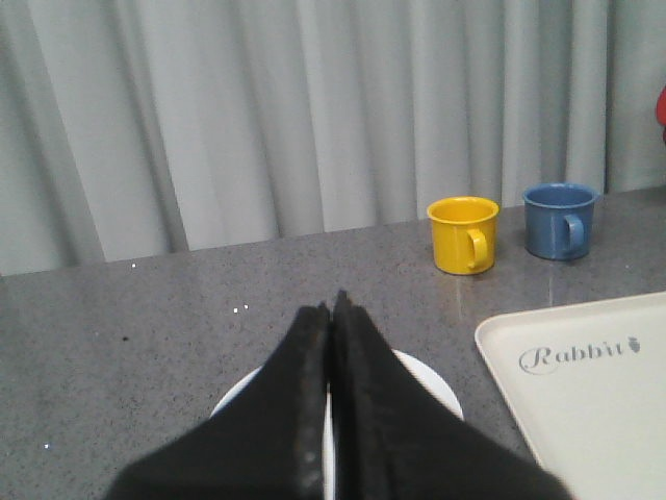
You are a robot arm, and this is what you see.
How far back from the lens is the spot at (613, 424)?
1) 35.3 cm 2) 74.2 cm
1)
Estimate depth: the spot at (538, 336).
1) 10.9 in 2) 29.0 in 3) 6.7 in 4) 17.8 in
4)
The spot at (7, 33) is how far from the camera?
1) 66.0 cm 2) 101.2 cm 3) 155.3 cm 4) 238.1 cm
1)
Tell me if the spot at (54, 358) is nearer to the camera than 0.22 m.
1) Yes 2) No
2)
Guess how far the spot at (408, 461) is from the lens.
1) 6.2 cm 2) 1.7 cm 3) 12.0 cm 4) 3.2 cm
1)
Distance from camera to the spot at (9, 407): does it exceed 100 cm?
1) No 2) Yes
1)
